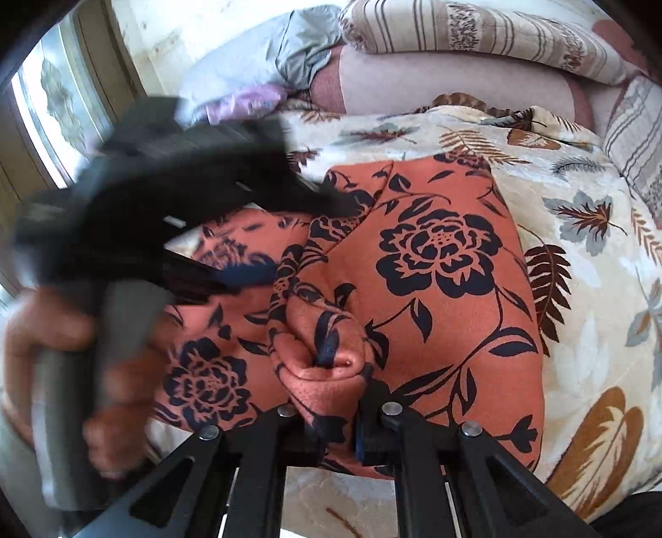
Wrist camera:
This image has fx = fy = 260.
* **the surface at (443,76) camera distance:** 18 inches
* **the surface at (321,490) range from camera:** 5 inches
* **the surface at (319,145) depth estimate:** 20 inches
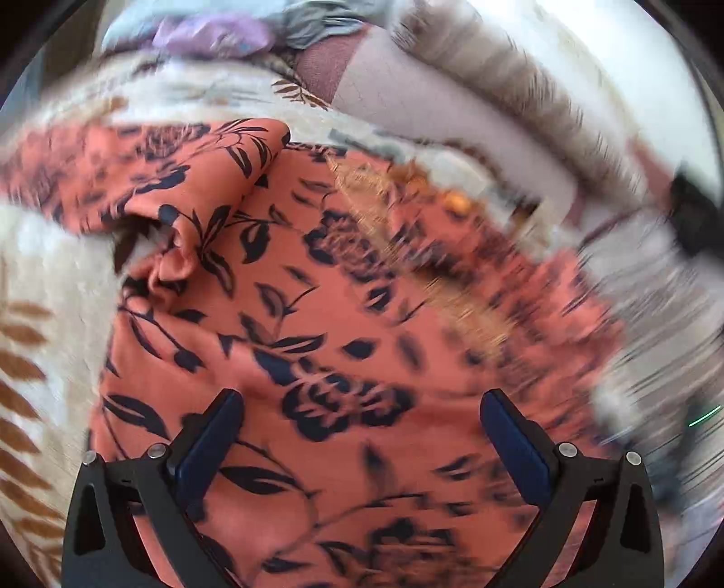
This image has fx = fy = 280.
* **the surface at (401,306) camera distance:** 6 inches
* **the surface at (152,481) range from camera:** 2 inches
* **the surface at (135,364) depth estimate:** 3 inches
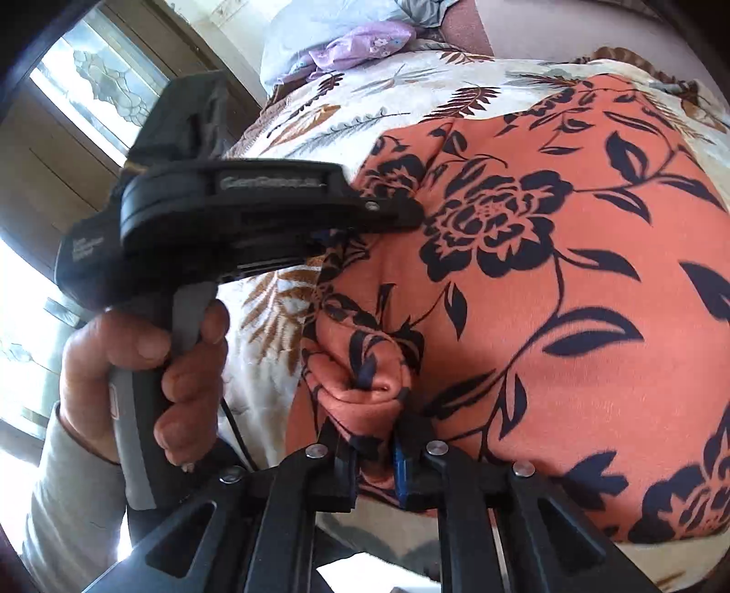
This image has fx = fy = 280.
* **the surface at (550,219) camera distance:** 4 inches
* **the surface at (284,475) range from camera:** 3 inches
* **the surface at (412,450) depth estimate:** 3 inches
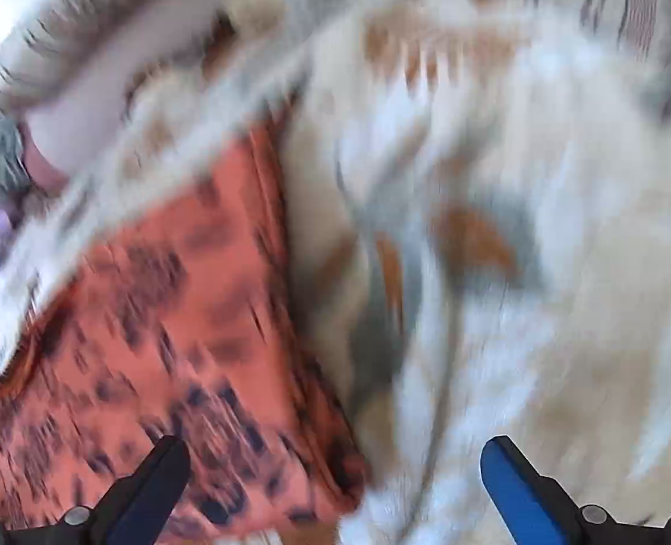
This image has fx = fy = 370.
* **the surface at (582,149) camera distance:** 7 inches
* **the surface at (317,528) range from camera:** 6 inches
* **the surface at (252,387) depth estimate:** 6 inches
